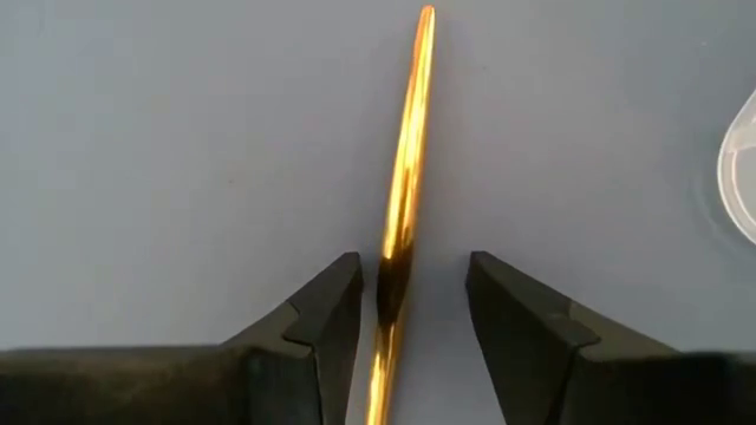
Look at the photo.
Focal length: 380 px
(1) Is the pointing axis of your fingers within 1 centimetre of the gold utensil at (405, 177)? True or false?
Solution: False
